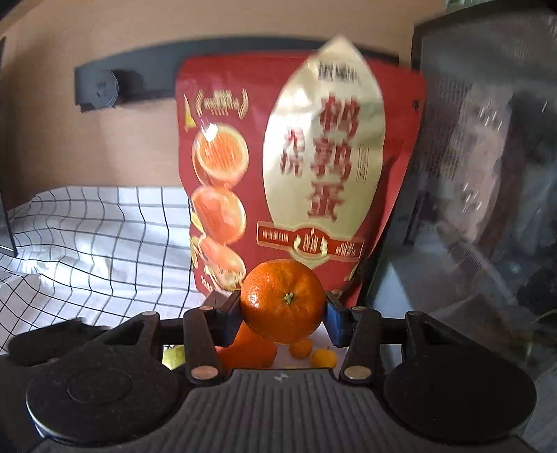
Question: depth of the spot at (417,62)
I need it in mm. Digits only.
Answer: 210

Question: depth of the spot at (141,79)
I need it in mm. Digits only.
Answer: 284

Question: depth of the spot at (342,325)
I need it in mm. Digits only.
Answer: 98

Question: depth of the spot at (73,198)
I need it in mm. Digits only.
Answer: 394

